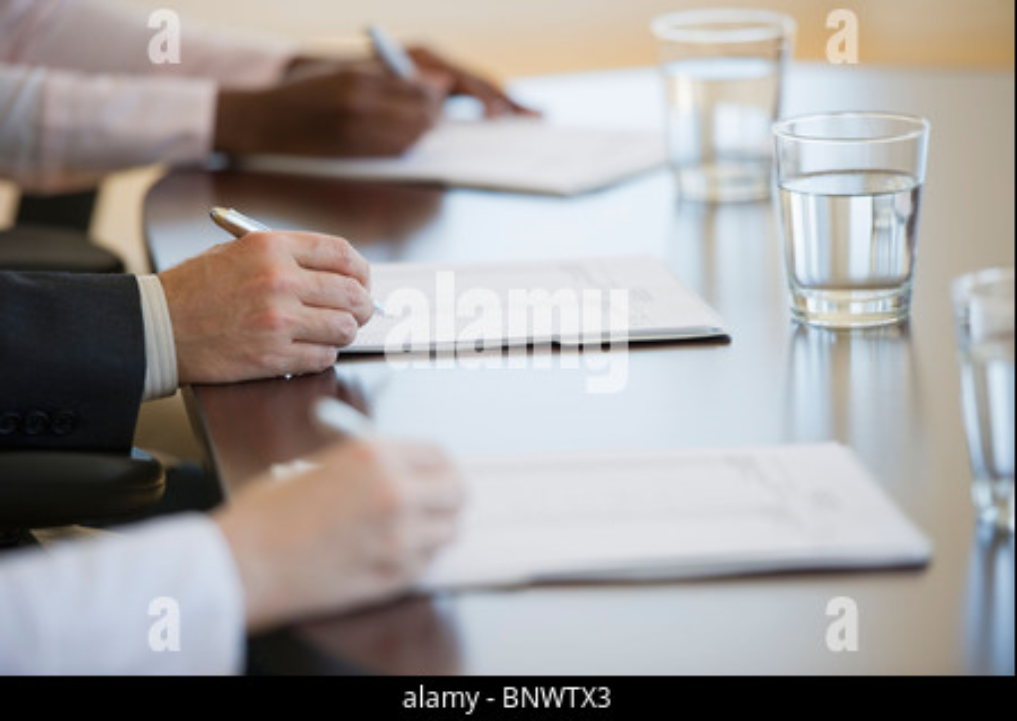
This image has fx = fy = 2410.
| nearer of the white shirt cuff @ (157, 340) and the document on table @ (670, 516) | The document on table. |
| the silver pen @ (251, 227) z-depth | 58.2 in. |
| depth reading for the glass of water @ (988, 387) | 45.1 in. |
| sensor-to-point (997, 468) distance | 45.1 in. |
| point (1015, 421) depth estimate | 44.9 in. |
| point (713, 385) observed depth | 52.2 in. |
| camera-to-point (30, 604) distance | 43.1 in. |
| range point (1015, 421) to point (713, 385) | 8.9 in. |
